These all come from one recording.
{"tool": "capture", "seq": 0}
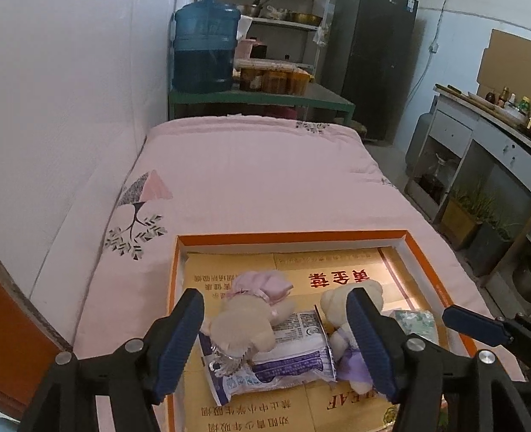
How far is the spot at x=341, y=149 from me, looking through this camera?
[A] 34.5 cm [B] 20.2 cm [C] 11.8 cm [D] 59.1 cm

[D] 59.1 cm

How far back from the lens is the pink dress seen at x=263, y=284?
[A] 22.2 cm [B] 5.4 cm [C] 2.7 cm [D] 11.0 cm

[A] 22.2 cm

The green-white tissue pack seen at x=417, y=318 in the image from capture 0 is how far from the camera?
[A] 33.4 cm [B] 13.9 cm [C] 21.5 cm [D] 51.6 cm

[C] 21.5 cm

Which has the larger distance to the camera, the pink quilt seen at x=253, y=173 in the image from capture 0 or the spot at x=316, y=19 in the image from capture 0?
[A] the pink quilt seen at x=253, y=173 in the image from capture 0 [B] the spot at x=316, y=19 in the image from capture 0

[B] the spot at x=316, y=19 in the image from capture 0

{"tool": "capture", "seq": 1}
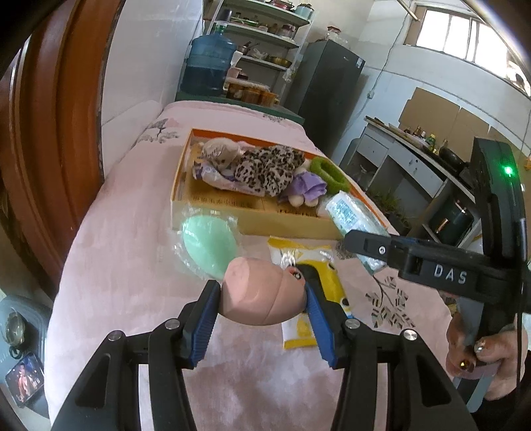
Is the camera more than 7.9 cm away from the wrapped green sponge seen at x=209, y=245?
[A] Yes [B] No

[A] Yes

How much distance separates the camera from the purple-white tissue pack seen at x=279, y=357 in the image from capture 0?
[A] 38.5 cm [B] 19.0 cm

[B] 19.0 cm

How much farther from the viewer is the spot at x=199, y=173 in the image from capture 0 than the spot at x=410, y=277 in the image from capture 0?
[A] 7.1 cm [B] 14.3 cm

[B] 14.3 cm

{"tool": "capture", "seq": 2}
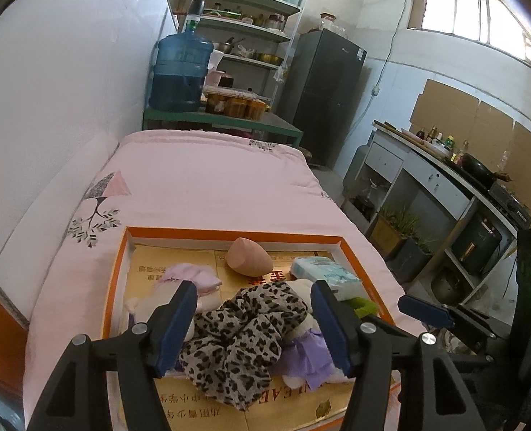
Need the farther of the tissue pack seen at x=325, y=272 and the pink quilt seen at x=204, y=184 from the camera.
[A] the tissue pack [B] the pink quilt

[B] the pink quilt

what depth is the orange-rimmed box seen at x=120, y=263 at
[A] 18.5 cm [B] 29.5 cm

[A] 18.5 cm

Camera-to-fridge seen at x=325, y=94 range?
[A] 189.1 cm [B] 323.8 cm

[A] 189.1 cm

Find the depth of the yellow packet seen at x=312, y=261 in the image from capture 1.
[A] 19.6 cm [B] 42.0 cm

[A] 19.6 cm

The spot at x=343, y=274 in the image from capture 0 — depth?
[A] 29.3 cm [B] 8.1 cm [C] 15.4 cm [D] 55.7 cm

[A] 29.3 cm

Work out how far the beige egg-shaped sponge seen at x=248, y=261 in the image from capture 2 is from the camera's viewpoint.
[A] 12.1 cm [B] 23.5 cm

[B] 23.5 cm

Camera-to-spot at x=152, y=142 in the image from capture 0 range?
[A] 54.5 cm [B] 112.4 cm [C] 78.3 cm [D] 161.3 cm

[A] 54.5 cm

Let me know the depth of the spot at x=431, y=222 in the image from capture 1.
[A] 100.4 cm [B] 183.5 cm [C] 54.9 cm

[A] 100.4 cm

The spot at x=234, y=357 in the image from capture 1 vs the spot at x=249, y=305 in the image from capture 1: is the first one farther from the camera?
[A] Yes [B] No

[A] Yes

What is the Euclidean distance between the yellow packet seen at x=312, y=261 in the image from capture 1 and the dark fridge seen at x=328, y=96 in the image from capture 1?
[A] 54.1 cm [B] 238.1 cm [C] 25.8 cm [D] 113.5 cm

[B] 238.1 cm

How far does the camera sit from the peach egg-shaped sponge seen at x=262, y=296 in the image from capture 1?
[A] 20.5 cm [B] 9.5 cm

[B] 9.5 cm

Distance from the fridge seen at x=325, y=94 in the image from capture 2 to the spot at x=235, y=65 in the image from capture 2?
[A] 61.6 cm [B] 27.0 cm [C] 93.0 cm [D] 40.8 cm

[C] 93.0 cm

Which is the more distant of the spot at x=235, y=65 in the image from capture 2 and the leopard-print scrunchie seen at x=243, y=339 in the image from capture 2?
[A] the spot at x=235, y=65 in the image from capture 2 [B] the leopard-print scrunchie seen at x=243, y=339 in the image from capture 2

[A] the spot at x=235, y=65 in the image from capture 2

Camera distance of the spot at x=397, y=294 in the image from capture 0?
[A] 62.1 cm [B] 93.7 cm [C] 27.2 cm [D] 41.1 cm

[C] 27.2 cm

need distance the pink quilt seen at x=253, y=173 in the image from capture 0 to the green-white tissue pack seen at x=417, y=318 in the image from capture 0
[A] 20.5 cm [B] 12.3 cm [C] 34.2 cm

[C] 34.2 cm

